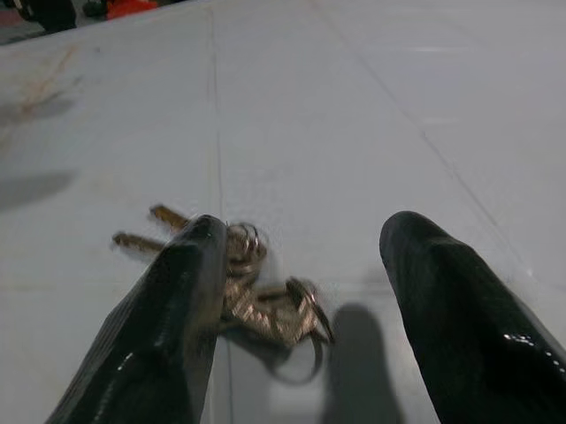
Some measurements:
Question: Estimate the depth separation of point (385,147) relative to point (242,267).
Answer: 0.063 metres.

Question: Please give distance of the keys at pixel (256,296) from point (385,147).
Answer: I get 0.112 metres.

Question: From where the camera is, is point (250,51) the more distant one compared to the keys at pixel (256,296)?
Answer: Yes.

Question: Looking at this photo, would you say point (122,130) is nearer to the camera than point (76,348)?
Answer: No.

